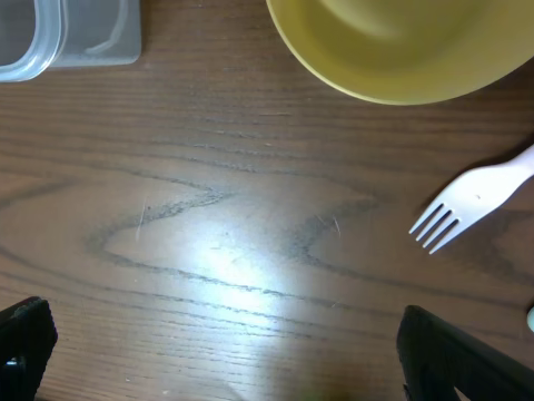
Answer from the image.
If the arms must not cross, with one working from the image's left and the other from its right, which object goes to the right arm, the white plastic fork @ (x=484, y=187) or the pale yellow cup @ (x=403, y=51)?
The white plastic fork
After an up-down flip of the picture, where would the pale yellow cup @ (x=403, y=51) sit relative to the white plastic fork @ (x=484, y=187): left or right?
Left
